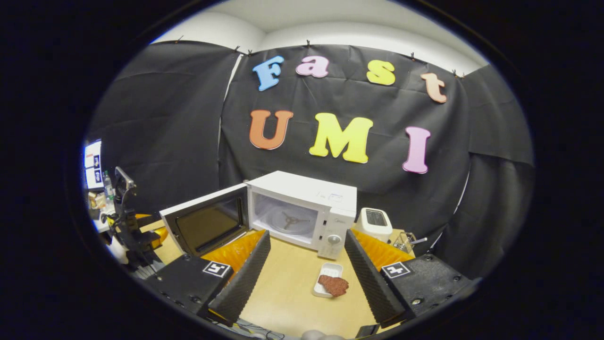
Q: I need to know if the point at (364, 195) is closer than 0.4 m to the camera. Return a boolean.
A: False
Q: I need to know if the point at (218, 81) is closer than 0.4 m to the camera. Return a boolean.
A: False
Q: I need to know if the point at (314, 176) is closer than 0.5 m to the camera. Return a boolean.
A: False
